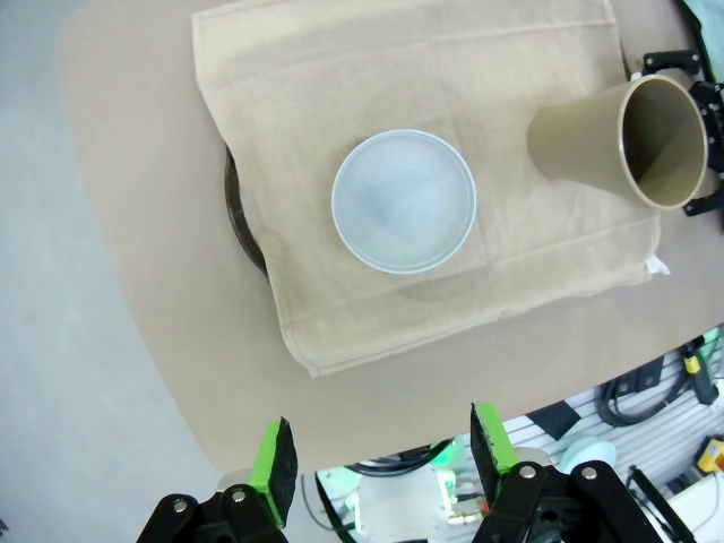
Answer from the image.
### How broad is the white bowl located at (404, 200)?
4.8 in

